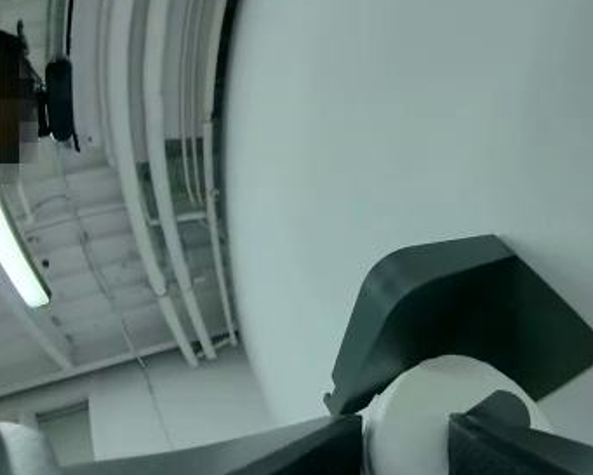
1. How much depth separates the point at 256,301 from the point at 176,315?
96.9 cm
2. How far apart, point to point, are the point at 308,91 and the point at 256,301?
84.1 cm
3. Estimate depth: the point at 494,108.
12.4 cm
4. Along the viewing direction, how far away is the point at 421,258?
10.4 cm
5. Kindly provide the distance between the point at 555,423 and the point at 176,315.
227.5 cm
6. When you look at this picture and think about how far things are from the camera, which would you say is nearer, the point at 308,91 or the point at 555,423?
the point at 555,423
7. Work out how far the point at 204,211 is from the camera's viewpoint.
167.2 cm
